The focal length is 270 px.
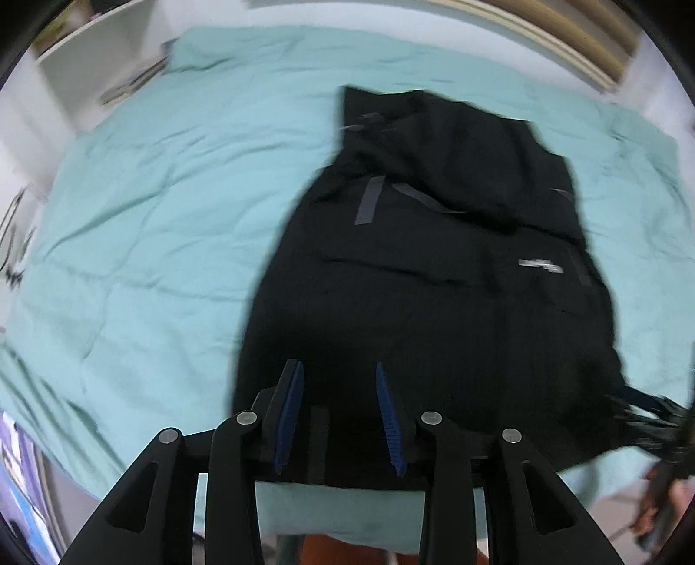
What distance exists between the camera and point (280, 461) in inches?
2.51

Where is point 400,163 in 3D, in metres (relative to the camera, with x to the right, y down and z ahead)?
(0.073, -0.171, 0.313)

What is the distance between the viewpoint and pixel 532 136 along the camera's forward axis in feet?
1.219

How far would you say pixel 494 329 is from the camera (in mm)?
228

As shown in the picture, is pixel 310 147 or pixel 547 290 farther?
pixel 310 147

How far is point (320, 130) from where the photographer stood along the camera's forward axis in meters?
0.363

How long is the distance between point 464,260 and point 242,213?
259 millimetres

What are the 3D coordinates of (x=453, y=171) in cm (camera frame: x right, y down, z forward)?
(15.4, -17.3, 32.8)

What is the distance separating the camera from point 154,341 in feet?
0.761

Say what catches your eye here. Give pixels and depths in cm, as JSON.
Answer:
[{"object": "large black jacket", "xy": [434, 270], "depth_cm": 24.9}, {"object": "mint-green bed cover", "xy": [152, 217], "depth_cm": 30.1}]

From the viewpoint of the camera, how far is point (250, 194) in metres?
0.298

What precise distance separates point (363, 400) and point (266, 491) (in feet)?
0.418

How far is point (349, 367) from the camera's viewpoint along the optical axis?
205mm

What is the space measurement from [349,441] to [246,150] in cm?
39.0

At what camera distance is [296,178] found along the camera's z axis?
304 mm

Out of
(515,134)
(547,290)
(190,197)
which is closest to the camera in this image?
(547,290)

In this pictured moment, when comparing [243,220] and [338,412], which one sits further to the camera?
[243,220]

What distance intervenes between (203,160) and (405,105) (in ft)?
1.161
